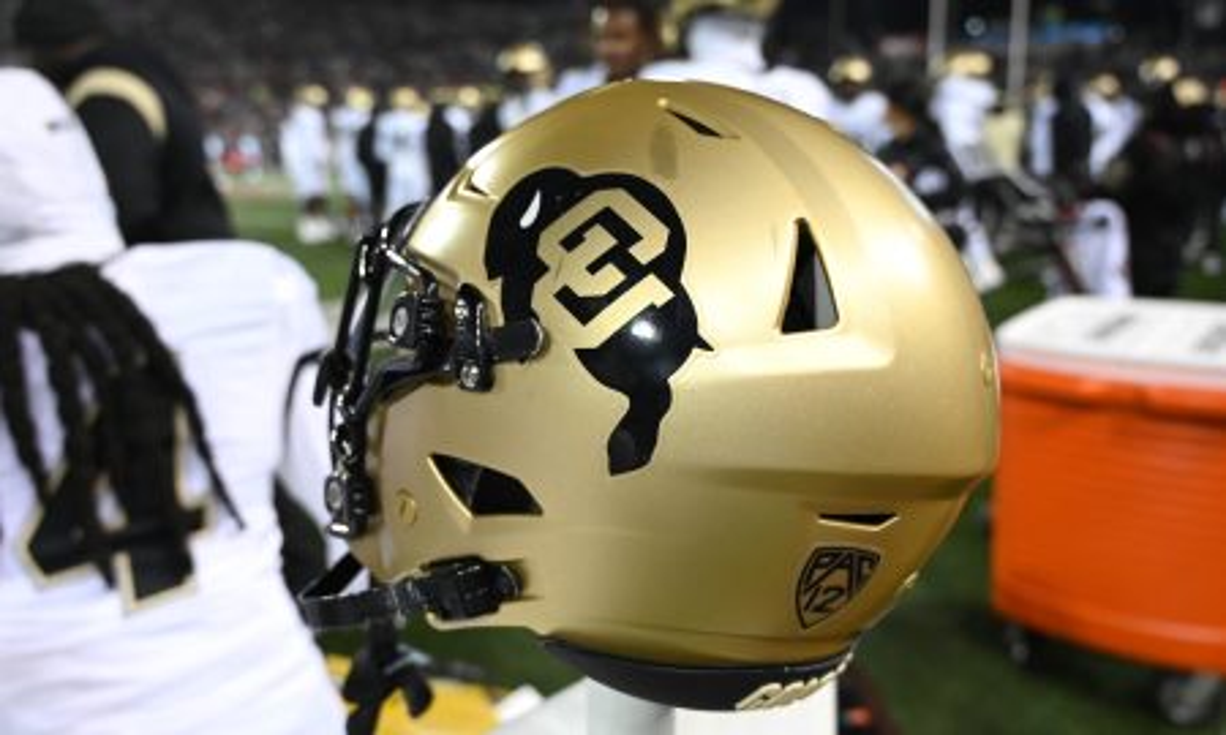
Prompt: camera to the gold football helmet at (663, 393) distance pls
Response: 0.810 m

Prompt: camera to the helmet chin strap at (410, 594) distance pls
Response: 0.908 m

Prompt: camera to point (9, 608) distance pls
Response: 1.091 m

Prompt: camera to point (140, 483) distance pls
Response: 1.105 m

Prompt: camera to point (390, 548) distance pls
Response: 0.942 m

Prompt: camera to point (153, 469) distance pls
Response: 1.105 m

